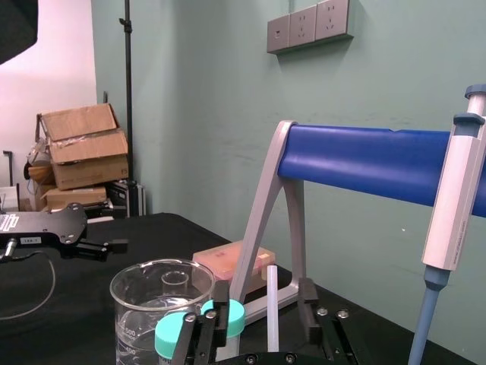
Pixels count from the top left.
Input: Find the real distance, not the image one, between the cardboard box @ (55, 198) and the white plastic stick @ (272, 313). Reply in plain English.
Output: Straight-line distance, the cardboard box @ (55, 198) to the white plastic stick @ (272, 313): 69.5 inches.
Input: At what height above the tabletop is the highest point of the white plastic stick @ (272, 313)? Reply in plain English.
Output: The top of the white plastic stick @ (272, 313) is 6.8 inches above the tabletop.
